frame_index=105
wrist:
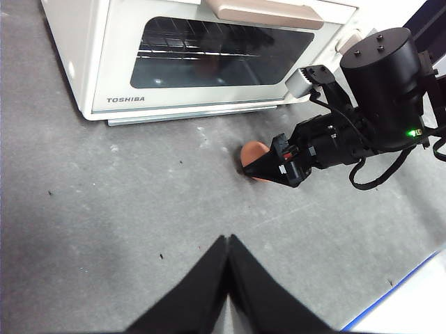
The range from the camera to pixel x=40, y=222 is 29.1 cm.
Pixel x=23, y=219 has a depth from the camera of 28.6 cm.
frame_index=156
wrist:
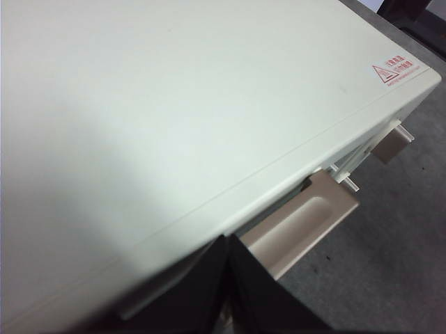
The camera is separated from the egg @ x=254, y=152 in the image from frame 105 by 42.4 cm.
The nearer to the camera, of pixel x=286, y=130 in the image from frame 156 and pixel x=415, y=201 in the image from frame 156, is pixel x=286, y=130 in the image from frame 156.
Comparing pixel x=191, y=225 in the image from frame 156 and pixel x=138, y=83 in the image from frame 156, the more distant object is pixel x=138, y=83 in the image from frame 156.
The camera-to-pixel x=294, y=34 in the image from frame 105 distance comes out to 37.7 cm.
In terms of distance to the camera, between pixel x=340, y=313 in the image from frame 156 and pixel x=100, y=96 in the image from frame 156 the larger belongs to pixel x=340, y=313 in the image from frame 156.
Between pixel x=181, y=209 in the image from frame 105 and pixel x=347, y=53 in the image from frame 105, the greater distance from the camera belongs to pixel x=181, y=209 in the image from frame 105.
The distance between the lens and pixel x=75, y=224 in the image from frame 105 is 30.3 cm.
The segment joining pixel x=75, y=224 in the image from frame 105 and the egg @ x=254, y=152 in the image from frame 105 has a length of 22.9 cm.
